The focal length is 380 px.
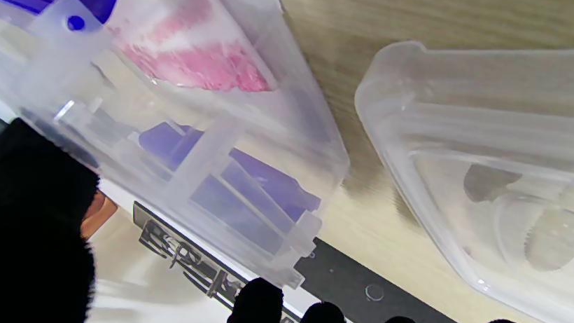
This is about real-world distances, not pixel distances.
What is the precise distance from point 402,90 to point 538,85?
0.102 ft

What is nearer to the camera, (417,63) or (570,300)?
(417,63)

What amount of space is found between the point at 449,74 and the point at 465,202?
0.178 ft

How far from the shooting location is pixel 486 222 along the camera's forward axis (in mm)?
129

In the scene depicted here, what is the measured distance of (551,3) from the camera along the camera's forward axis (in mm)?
66

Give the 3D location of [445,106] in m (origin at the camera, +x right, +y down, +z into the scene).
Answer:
(0.039, -0.013, 0.096)

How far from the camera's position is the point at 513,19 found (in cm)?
7.2

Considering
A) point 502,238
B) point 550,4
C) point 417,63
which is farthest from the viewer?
point 502,238

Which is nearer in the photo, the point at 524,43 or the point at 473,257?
the point at 524,43

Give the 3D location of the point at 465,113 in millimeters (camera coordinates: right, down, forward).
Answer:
(42, -11, 94)

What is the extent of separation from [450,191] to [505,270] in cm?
5.1

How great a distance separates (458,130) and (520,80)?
0.075 ft

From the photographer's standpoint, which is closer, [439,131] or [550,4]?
[550,4]

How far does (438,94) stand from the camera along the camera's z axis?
0.311 feet

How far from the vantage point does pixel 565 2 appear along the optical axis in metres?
0.06

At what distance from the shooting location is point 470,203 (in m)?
0.12

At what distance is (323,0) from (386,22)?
0.02 m

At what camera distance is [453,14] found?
0.08 metres

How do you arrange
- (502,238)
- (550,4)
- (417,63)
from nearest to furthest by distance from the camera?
(550,4) < (417,63) < (502,238)

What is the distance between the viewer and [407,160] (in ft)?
0.41

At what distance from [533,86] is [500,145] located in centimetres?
2.1

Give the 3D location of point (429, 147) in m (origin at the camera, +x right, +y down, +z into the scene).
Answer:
(0.041, -0.004, 0.113)

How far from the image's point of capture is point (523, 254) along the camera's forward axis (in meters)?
0.13
